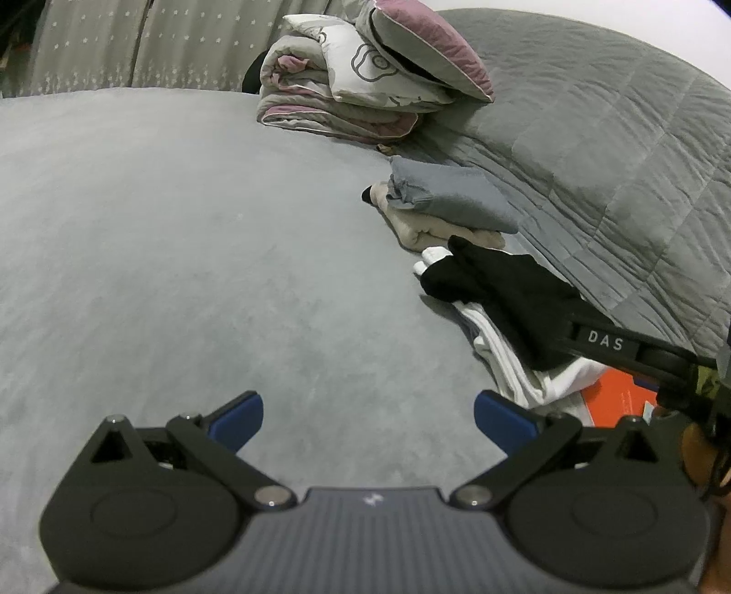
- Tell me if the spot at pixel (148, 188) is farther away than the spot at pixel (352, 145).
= no
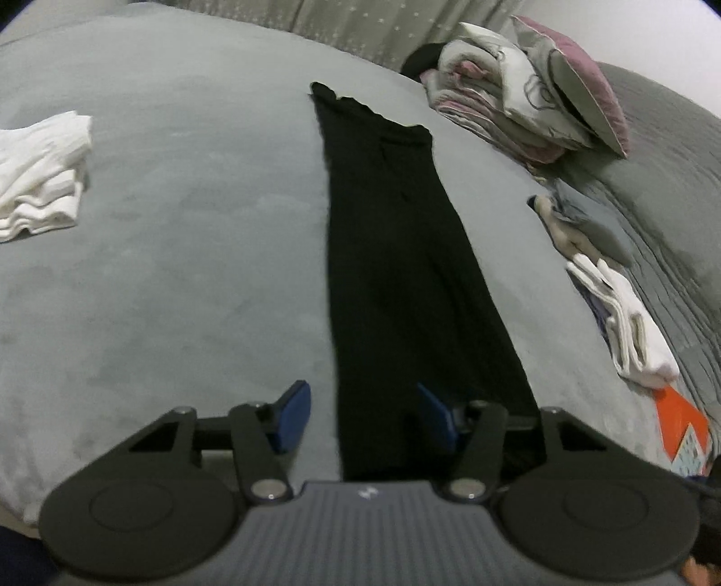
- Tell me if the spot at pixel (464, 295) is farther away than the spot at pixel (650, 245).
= no
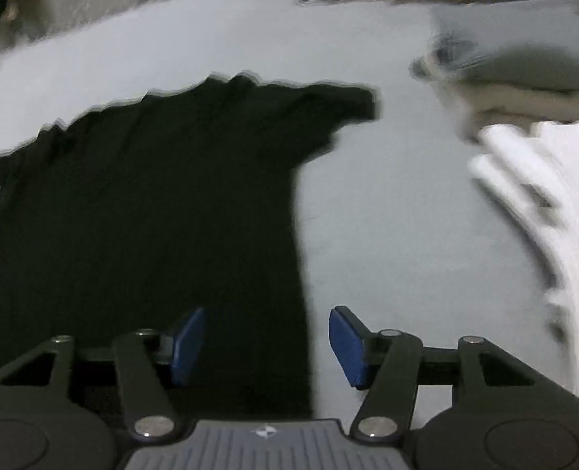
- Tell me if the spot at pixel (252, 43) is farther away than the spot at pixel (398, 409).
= yes
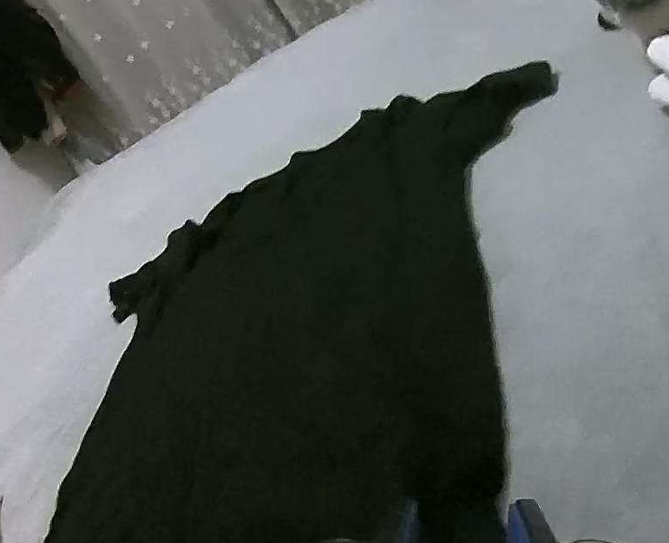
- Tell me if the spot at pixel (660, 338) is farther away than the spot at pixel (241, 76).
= no
